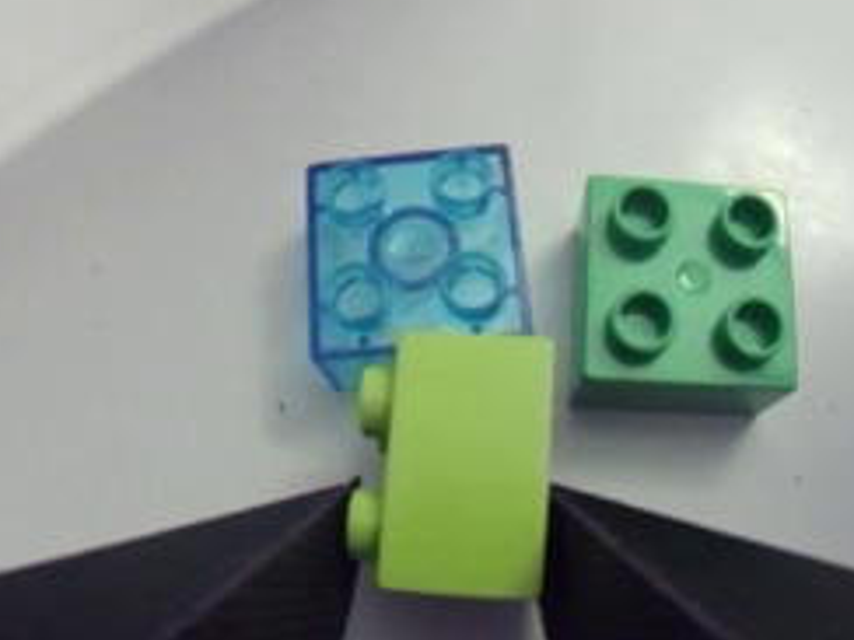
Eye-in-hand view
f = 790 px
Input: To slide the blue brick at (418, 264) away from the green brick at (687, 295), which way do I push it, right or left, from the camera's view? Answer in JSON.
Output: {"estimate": "left"}
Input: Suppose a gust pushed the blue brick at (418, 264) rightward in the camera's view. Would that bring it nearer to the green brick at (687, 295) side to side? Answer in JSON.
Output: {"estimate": "yes"}
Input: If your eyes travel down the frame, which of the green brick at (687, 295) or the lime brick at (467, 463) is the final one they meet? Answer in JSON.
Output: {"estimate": "the lime brick"}
